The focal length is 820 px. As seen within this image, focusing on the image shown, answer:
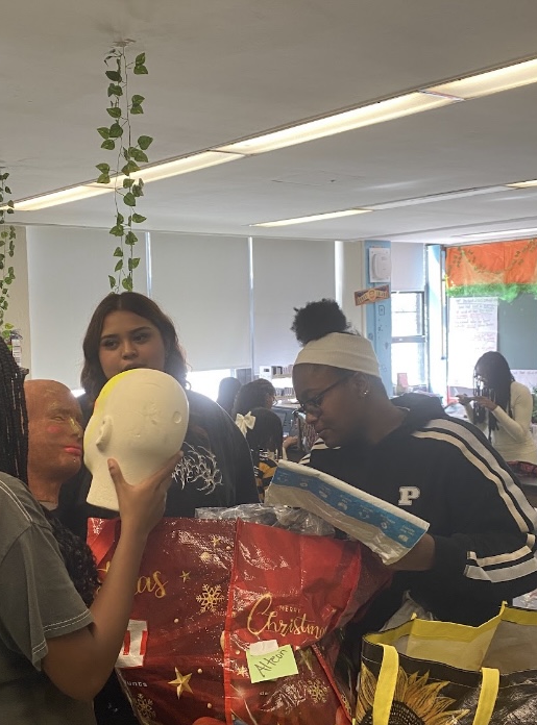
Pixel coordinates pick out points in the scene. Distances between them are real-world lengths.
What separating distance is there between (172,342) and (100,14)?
2.87 feet

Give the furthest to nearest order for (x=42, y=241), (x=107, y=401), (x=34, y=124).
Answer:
(x=42, y=241), (x=34, y=124), (x=107, y=401)

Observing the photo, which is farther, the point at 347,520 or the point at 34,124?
the point at 34,124

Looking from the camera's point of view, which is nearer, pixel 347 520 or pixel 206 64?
pixel 347 520

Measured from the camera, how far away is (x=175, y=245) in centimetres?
757

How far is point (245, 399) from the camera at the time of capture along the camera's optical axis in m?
5.19

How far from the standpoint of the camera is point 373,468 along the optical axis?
1.75 m

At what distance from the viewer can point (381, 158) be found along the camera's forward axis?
4.31m

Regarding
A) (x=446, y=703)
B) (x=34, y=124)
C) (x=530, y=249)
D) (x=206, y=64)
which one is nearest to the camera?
(x=446, y=703)

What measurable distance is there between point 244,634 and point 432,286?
362 inches

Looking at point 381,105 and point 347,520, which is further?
point 381,105

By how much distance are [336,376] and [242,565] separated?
2.15 ft

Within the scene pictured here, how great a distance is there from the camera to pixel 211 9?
2.12 m

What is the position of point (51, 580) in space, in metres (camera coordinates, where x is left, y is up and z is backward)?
(0.29, -0.29, -1.06)

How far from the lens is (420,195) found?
5.80 metres

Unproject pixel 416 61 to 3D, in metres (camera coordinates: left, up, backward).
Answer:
(-0.47, 0.96, -2.67)

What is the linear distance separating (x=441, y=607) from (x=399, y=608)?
0.30 ft

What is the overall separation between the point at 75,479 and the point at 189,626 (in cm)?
49

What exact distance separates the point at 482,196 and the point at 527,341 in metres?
3.73

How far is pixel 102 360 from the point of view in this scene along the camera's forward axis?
6.52 ft

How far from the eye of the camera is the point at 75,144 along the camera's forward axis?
142 inches

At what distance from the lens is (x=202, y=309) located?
25.6 ft

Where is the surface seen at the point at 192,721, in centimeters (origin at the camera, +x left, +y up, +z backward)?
(11, -53, -119)
